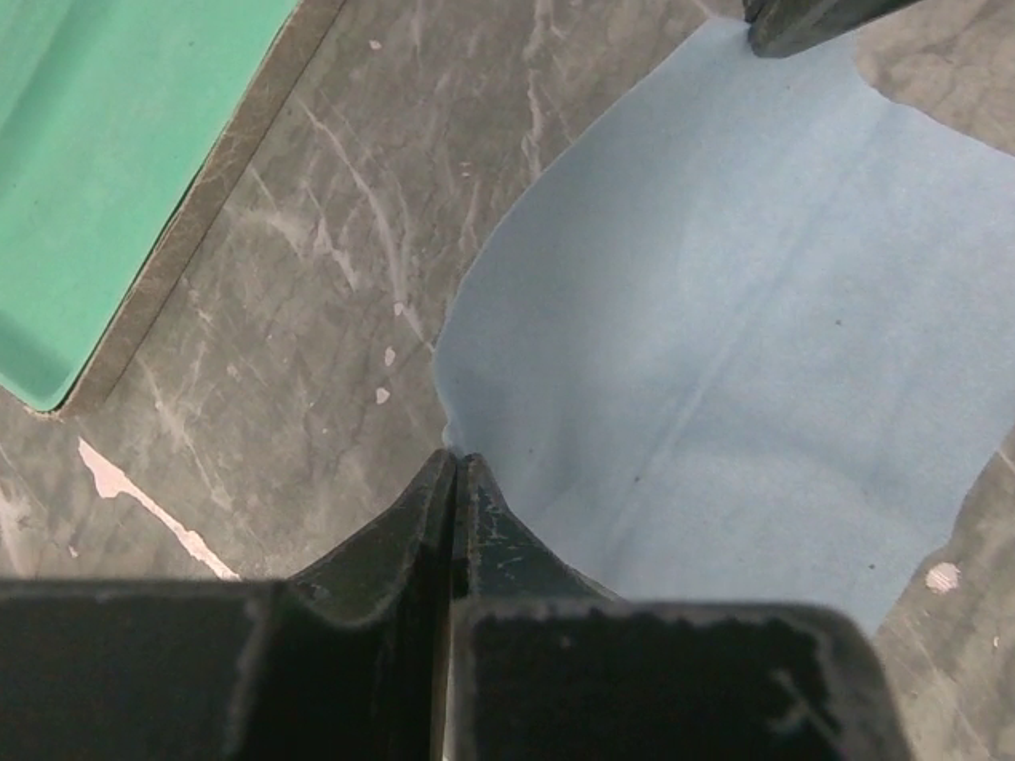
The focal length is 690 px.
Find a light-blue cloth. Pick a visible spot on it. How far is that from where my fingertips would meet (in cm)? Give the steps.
Where the fingertips would meet: at (459, 462), depth: about 14.9 cm
Light-blue cloth: at (784, 288), depth: about 16.9 cm
Forward = object depth - fingertip depth = 16.9 - 14.9 = 2.0 cm
Right of the fingertips: about 7.9 cm
Down from the fingertips: about -4.0 cm
Straight-line distance = sqrt(forward^2 + right^2 + down^2) = sqrt(2.0^2 + 7.9^2 + (-4.0)^2) = 9.1 cm
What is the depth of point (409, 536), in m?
0.095
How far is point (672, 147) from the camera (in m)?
0.161
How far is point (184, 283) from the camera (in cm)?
20.4
